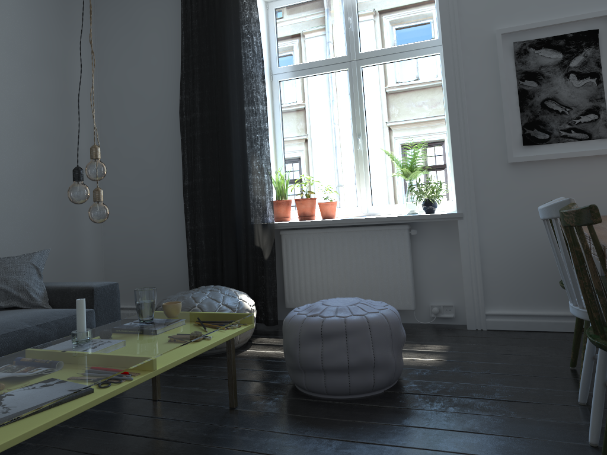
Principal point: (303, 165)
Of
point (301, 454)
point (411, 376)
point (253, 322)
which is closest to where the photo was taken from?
point (301, 454)

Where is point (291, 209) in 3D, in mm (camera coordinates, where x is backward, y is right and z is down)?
(-4542, -101, 384)

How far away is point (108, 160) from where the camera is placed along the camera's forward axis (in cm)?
474

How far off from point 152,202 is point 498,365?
9.98 ft

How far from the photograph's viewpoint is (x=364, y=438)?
6.38 ft

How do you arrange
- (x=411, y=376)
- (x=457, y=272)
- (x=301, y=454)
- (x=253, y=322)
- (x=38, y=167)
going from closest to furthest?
(x=301, y=454) < (x=253, y=322) < (x=411, y=376) < (x=457, y=272) < (x=38, y=167)

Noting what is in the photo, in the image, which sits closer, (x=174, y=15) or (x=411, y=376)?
(x=411, y=376)

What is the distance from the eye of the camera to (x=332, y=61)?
4.45 metres

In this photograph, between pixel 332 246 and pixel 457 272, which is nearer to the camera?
pixel 457 272

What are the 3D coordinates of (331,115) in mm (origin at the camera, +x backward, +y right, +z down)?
(-4439, 239, -421)

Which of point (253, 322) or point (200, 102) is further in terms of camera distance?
point (200, 102)

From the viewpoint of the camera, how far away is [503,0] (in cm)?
348

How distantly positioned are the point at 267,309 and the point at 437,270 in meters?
1.26

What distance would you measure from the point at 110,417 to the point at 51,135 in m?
2.71

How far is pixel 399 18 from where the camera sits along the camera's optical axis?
14.0ft

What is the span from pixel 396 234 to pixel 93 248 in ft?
8.80

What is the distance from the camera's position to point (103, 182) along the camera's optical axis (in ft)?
15.6

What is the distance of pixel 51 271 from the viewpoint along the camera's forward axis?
165 inches

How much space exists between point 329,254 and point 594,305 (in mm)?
2510

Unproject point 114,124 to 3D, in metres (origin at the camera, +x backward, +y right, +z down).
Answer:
(-4.74, -1.71, -0.37)

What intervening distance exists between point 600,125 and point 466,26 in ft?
3.48

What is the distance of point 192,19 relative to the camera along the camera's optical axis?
4269mm

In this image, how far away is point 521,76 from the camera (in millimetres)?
3415
